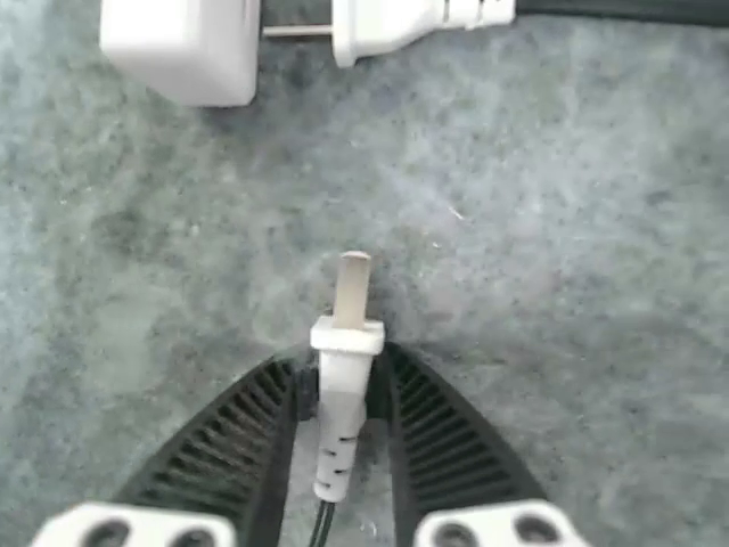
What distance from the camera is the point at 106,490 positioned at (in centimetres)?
13.4

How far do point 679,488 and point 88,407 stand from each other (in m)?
0.140

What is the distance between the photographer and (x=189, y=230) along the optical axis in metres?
0.125

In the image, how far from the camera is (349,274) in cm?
10.5

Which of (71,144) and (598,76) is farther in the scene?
(71,144)

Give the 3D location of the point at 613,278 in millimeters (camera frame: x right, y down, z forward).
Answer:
(49, 1, 106)

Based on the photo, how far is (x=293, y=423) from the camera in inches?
4.34

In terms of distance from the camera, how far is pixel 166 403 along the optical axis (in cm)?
12.9

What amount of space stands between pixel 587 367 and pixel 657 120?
52 millimetres

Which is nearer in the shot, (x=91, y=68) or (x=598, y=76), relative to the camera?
(x=598, y=76)

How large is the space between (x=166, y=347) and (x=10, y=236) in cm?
5.3

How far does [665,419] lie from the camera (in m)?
0.106

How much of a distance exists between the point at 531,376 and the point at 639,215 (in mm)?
40

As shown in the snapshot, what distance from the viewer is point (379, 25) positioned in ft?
0.340

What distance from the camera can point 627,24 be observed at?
0.336 feet

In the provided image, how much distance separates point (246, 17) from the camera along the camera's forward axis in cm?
10.9

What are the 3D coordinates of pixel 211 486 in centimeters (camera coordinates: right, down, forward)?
(-2.7, 3.4, 8.3)

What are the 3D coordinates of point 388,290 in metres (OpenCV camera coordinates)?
(0.003, 0.004, 0.116)

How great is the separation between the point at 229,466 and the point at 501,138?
8.3 cm

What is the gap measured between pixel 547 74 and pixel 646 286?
0.048 meters
